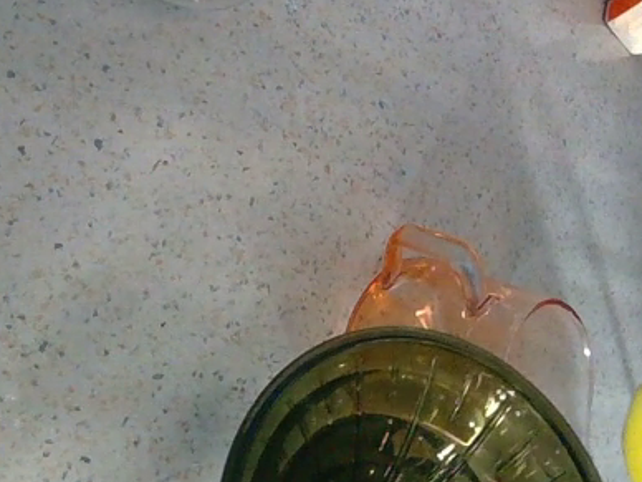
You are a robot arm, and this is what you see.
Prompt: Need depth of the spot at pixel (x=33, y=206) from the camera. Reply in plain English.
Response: It's about 22.0 cm away.

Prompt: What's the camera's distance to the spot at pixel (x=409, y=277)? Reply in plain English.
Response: The camera is 29.5 cm from the spot at pixel (x=409, y=277).

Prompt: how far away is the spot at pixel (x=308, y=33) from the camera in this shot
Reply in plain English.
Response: Around 30.0 cm.

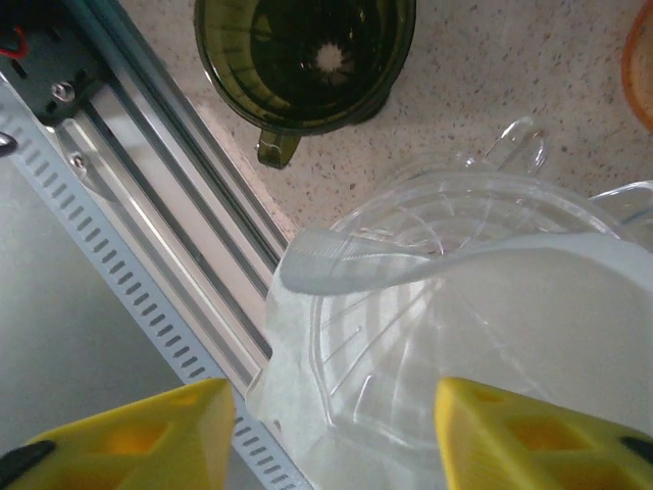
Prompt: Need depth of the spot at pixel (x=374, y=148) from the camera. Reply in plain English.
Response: It's about 27.2 cm away.

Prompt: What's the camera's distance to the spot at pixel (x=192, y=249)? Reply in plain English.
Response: The camera is 31.4 cm from the spot at pixel (x=192, y=249).

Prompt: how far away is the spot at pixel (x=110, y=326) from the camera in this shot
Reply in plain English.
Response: Around 34.6 cm.

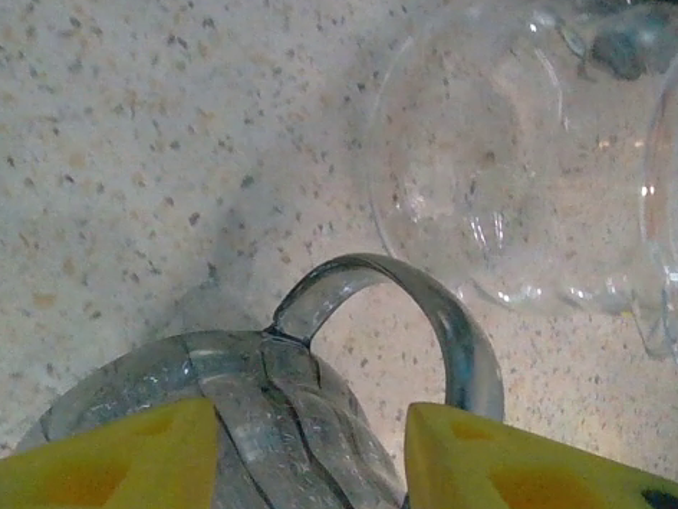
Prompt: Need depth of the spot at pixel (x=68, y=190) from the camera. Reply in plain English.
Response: It's about 13.2 cm away.

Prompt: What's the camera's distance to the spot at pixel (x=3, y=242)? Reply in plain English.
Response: The camera is 12.6 cm from the spot at pixel (x=3, y=242).

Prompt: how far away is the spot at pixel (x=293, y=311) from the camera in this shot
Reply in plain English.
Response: Around 15.1 cm.

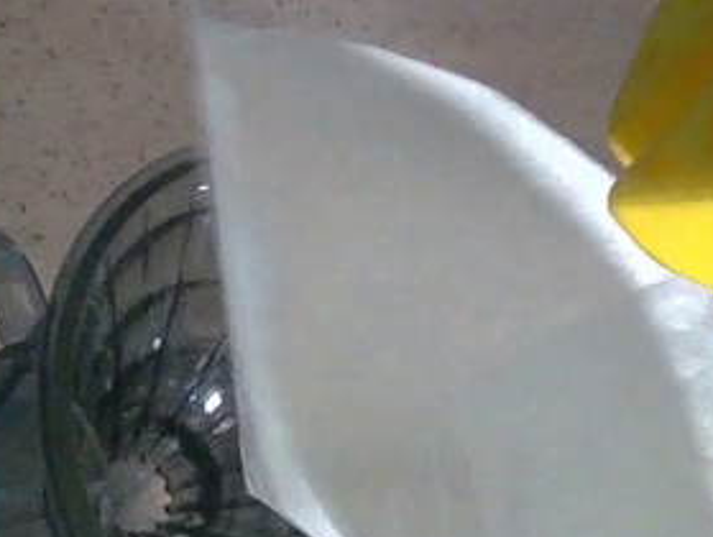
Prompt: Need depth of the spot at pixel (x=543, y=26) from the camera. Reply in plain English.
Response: It's about 61.3 cm away.

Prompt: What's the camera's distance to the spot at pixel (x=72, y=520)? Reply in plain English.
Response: The camera is 14.0 cm from the spot at pixel (x=72, y=520).

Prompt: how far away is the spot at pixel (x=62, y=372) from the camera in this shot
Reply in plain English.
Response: Around 14.7 cm.

